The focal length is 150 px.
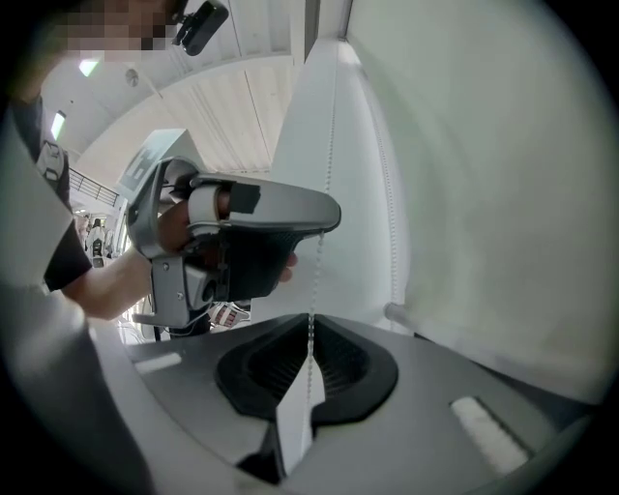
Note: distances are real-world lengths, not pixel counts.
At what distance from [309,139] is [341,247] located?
0.193 meters

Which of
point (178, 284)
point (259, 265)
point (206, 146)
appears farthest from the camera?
point (206, 146)

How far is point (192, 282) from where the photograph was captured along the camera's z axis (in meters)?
0.080

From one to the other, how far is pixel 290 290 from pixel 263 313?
0.047 m

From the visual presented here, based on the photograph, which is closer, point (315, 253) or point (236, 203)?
point (236, 203)

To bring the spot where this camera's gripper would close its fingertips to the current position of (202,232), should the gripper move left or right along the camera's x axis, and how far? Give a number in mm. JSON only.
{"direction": "left", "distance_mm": 60}

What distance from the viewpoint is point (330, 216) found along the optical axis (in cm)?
10.0

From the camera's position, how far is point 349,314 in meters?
0.176

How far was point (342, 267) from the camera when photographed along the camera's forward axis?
18.6 centimetres

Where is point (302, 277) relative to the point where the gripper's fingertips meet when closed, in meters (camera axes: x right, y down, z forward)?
(-0.004, -0.012, 0.076)

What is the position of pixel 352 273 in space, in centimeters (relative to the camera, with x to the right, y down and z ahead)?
(5.4, 3.6, 18.5)

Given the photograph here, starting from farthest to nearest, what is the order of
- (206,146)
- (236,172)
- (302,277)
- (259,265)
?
(236,172) > (206,146) > (302,277) > (259,265)

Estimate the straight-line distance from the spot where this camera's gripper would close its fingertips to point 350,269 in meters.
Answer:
0.101

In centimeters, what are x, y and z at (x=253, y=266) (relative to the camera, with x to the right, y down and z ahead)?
(-4.7, 1.7, 11.5)

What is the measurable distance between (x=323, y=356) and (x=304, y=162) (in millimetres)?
243

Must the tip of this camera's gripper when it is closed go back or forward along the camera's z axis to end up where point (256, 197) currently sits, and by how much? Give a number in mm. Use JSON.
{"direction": "back", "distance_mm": 23}

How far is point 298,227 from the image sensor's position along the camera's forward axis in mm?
94

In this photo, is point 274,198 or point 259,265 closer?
point 274,198

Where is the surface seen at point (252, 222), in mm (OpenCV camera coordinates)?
(-34, -13, 82)

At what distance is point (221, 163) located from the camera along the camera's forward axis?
2.334 meters

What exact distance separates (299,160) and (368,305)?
23.9cm

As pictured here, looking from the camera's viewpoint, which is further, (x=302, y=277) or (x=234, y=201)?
(x=302, y=277)

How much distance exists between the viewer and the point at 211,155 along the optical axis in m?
2.066

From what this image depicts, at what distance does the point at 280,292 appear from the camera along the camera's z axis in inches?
7.04

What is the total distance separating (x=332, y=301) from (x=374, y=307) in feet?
0.194

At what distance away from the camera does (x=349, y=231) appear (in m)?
0.195

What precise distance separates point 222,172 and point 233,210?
3.451 m
